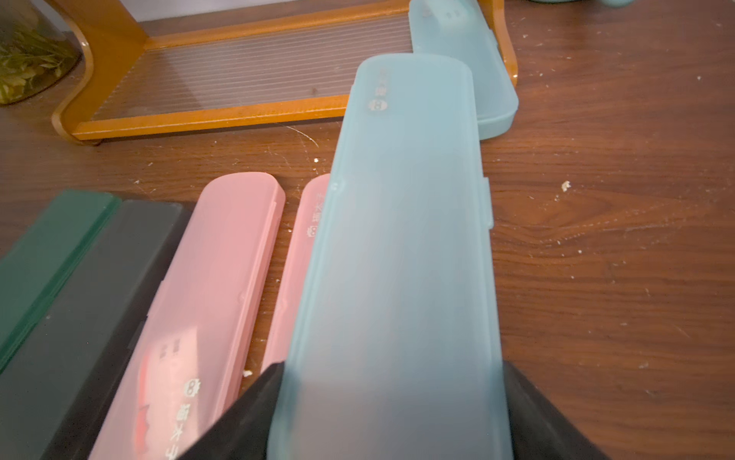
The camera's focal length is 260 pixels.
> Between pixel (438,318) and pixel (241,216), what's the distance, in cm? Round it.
around 20 centimetres
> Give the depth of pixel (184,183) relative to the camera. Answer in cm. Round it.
around 28 centimetres
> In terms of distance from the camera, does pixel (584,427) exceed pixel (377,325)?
yes
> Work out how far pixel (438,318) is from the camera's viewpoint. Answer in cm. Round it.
around 9 centimetres
